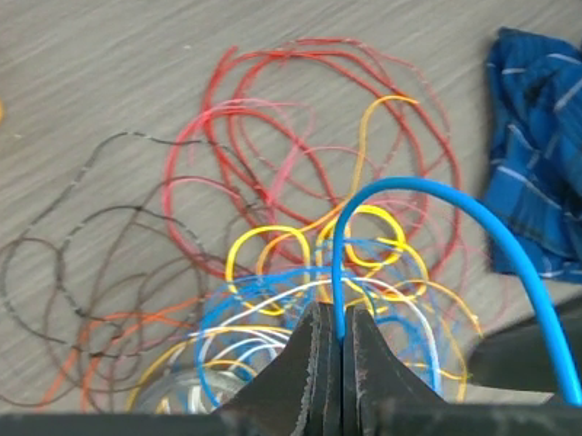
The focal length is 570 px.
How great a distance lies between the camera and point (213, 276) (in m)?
0.467

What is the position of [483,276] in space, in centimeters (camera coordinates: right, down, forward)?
(17.3, 5.3, 49.7)

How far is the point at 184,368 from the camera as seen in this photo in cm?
44.7

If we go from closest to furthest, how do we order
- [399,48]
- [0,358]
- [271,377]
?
[271,377]
[0,358]
[399,48]

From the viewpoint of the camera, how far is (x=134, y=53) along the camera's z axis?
503 millimetres

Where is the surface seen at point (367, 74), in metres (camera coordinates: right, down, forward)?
(0.071, -0.131, 0.526)

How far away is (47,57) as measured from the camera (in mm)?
492

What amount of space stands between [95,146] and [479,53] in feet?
1.186

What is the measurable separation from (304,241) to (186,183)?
10.9 cm

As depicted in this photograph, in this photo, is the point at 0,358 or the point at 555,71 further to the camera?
the point at 555,71

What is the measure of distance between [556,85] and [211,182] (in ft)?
1.001

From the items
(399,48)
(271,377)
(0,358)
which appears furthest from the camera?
(399,48)

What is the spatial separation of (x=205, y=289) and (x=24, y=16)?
27.0 centimetres

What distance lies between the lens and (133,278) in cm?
46.1

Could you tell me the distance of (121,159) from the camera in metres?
0.481

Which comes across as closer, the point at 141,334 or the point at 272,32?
the point at 141,334

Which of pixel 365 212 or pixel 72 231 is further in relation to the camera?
pixel 365 212

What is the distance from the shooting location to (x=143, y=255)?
46.6 centimetres

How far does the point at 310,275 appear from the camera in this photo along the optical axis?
469 mm

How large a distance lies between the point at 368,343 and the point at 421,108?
0.450 metres

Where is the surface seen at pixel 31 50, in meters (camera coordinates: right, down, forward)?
(-0.210, -0.136, 0.492)

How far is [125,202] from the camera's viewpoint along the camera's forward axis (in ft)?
1.552

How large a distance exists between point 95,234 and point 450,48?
362 mm
